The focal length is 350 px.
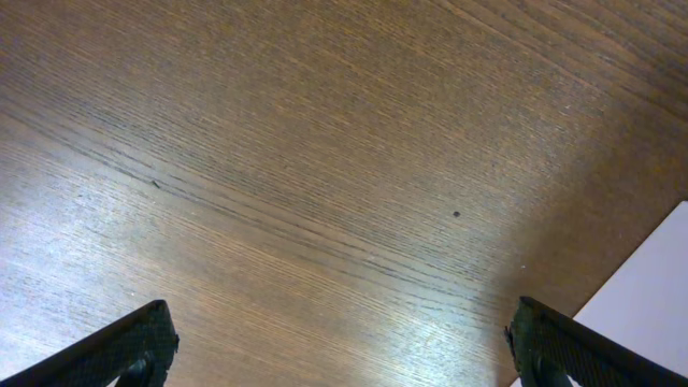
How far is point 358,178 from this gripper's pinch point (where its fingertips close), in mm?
125

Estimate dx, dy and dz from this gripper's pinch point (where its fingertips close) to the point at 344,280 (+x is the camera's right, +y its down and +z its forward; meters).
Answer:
(0.000, 0.025, 0.144)

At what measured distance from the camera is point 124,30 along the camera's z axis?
19.0 cm

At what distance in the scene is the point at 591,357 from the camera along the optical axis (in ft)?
0.213

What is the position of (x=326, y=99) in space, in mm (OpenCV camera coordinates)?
(-11, -53, 196)

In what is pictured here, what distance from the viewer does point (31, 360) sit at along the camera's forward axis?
0.289 metres

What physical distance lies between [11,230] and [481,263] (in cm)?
32.5

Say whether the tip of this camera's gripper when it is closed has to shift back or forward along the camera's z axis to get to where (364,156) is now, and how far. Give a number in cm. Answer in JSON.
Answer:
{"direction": "forward", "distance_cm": 11.2}

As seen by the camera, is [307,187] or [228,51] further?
[307,187]

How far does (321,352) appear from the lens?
26.5 centimetres

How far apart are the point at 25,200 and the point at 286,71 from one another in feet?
0.661

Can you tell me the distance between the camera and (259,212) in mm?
225

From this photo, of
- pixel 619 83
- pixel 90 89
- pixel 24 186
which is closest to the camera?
pixel 619 83

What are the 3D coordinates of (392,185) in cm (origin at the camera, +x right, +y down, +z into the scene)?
(2.9, -0.5, 21.2)

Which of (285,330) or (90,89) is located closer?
(90,89)

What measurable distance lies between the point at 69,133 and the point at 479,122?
24.7 centimetres

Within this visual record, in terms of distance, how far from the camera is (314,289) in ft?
0.801

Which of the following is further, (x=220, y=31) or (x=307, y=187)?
(x=307, y=187)

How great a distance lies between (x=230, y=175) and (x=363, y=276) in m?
0.110

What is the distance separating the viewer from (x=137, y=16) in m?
0.187

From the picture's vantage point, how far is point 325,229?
226 mm

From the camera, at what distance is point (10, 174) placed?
8.93 inches

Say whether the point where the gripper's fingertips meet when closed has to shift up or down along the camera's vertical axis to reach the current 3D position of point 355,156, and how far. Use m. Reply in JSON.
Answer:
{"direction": "up", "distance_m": 0.056}

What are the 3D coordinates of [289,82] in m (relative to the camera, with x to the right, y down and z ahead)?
(-0.031, -0.062, 0.194)

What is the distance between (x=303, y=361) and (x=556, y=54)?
263 mm

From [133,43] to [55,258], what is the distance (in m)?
0.169

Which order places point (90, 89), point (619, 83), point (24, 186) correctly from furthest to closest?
point (24, 186) → point (90, 89) → point (619, 83)
